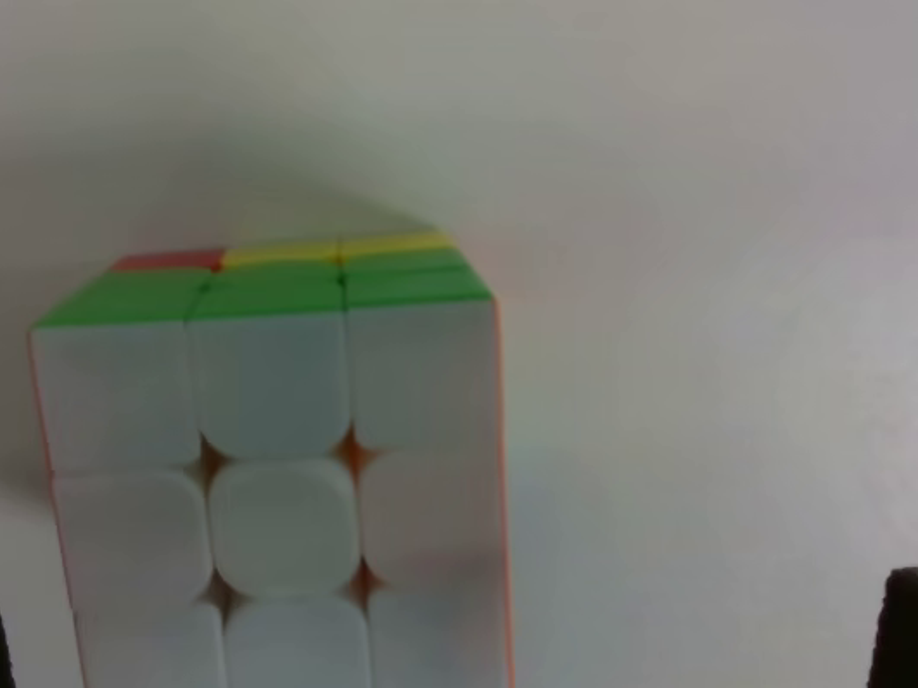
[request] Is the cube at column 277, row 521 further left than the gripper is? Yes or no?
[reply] Yes.
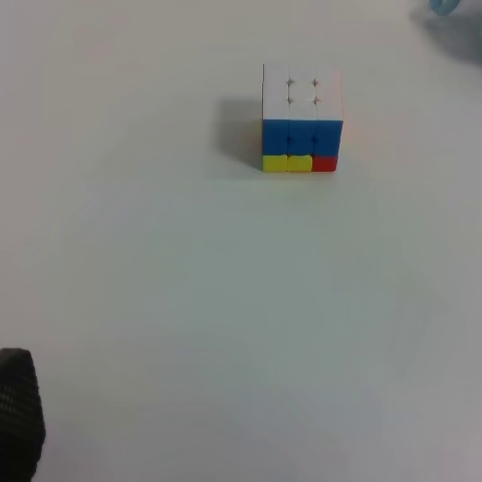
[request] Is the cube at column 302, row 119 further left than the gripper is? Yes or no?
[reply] No.
